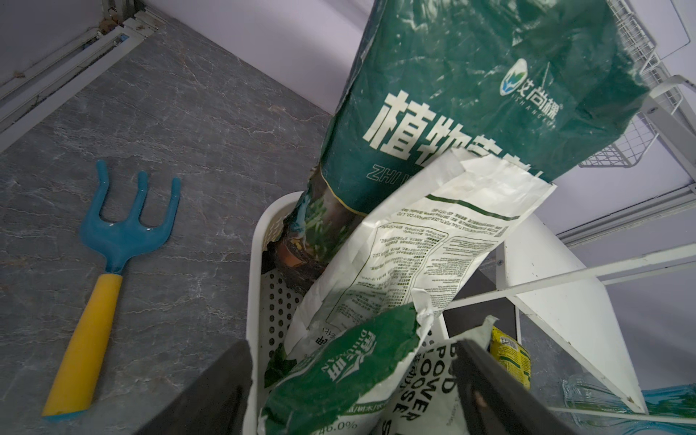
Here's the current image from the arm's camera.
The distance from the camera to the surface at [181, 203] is 30.0 cm.
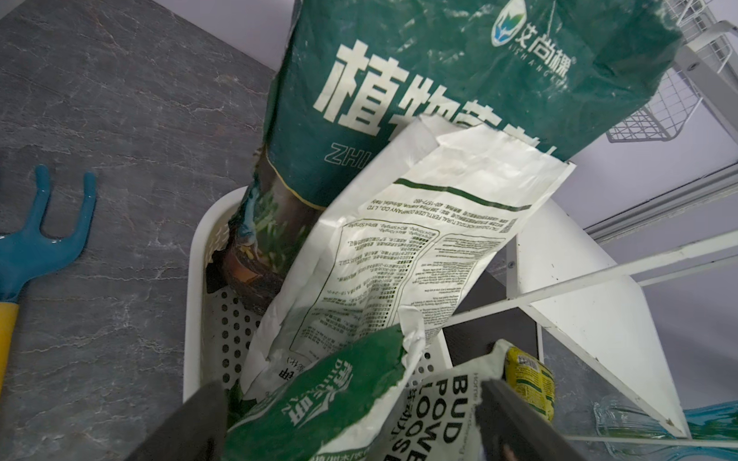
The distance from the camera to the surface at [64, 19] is 31.6 cm.
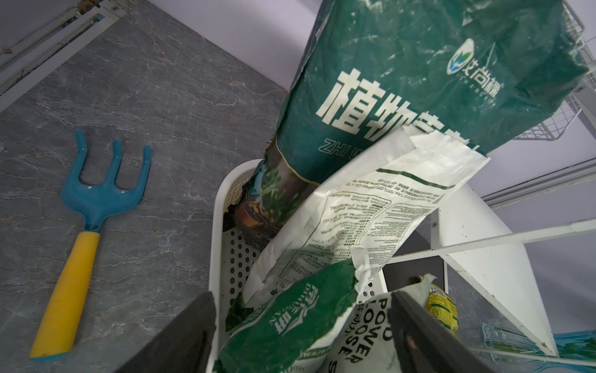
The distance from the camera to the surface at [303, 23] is 41.1 cm.
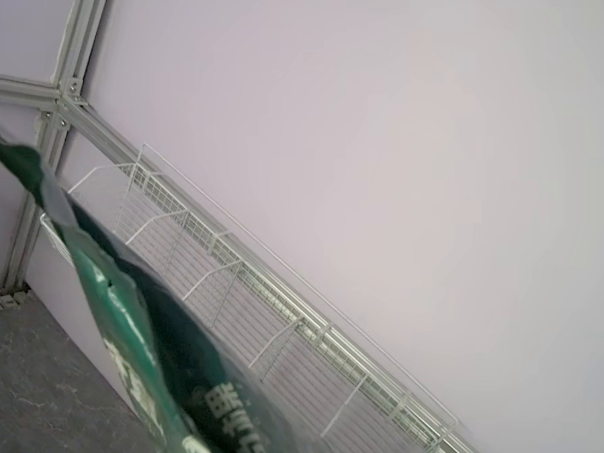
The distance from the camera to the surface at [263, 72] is 61.2 cm.
